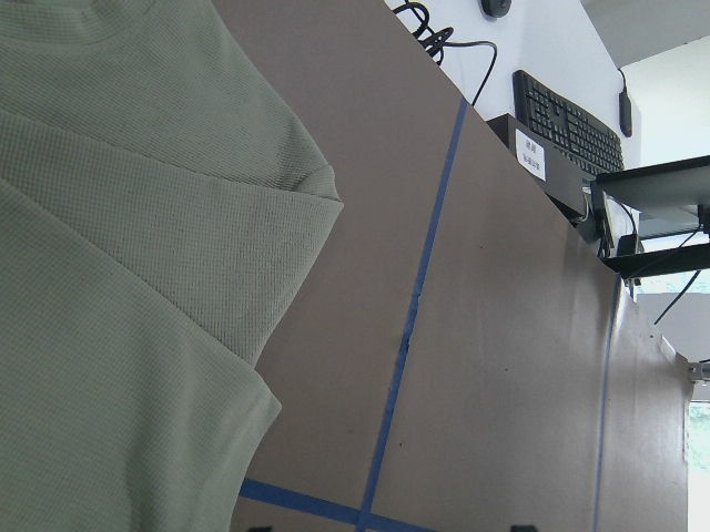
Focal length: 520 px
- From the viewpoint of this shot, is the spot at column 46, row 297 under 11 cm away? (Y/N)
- N
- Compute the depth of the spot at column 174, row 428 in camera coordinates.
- ~27.1 cm
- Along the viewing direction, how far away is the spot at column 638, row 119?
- ~133.9 cm
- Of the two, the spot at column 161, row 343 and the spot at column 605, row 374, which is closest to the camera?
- The spot at column 161, row 343
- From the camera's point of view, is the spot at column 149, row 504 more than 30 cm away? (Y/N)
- N
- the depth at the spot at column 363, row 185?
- ~40.3 cm
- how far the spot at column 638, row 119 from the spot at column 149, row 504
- ~146.0 cm
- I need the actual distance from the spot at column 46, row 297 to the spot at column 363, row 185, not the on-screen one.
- ~23.7 cm
